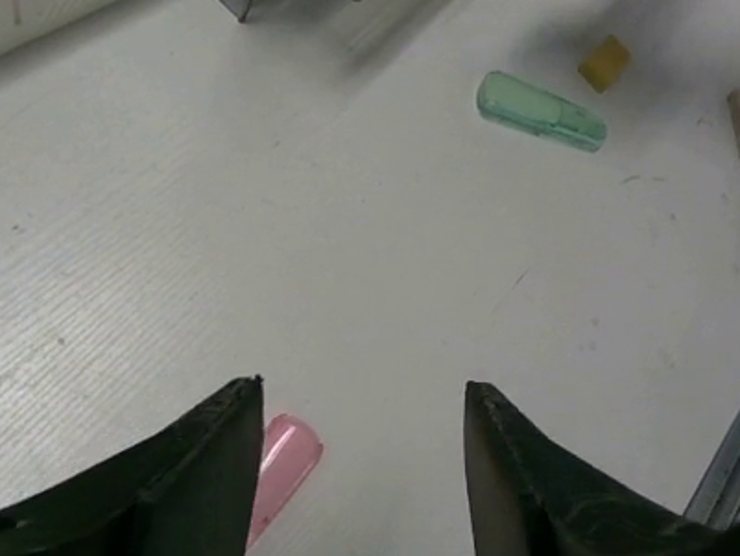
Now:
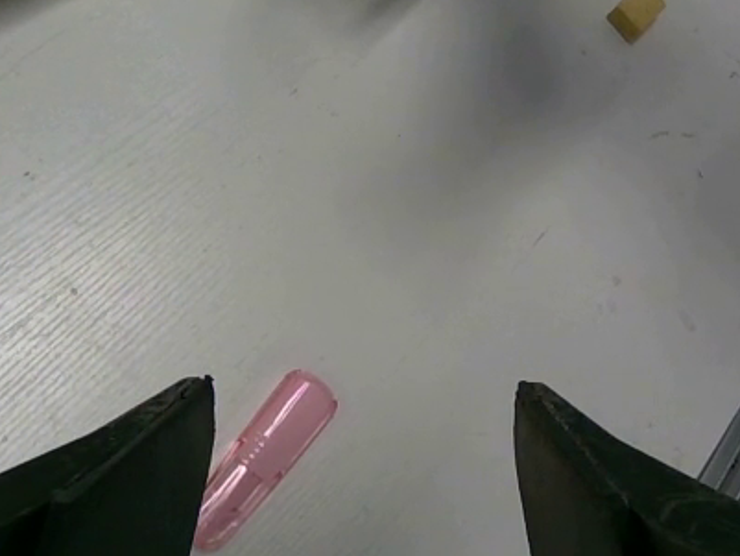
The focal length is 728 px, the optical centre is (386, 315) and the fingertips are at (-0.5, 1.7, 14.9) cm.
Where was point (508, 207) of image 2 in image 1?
[488, 249]
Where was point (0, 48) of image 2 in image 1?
out of view
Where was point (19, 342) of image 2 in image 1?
[6, 392]
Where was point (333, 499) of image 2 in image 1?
[320, 543]
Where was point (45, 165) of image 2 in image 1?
[33, 218]
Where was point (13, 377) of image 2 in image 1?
[0, 428]
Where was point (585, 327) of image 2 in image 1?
[567, 367]
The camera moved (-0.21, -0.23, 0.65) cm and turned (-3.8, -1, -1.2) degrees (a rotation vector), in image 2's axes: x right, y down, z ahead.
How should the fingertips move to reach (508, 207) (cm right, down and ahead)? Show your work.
Same point in image 1: (488, 249)
Lens distortion: small
With the camera's turn undone = (488, 249) rotated by (3.8, 1, 1.2) degrees = (504, 202)
Disparity in y = 202 - 207 = -5 px, too small to triangulate
Depth ≈ 39.0 cm
Right of the camera = (x - centre x) · depth / focal length = (508 - 386) · 39.0 / 728 = 6.5 cm
Down from the camera = (y - centre y) · depth / focal length = (207 - 315) · 39.0 / 728 = -5.8 cm
From the fingertips = (right, down, depth) - fingertips = (6.5, -5.8, 39.0) - (-0.5, 1.7, 14.9) = (7.0, -7.5, 24.1) cm
Between the fingers? no
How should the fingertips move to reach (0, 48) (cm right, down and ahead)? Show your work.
Same point in image 1: out of view, so can't triangulate
Depth ≈ 31.3 cm
Right of the camera ≈ -16.8 cm
Down from the camera ≈ -11.6 cm
From the fingertips = (right, down, depth) - fingertips = (-16.8, -11.6, 31.3) - (-0.5, 1.7, 14.9) = (-16.3, -13.3, 16.4) cm
Between the fingers? no
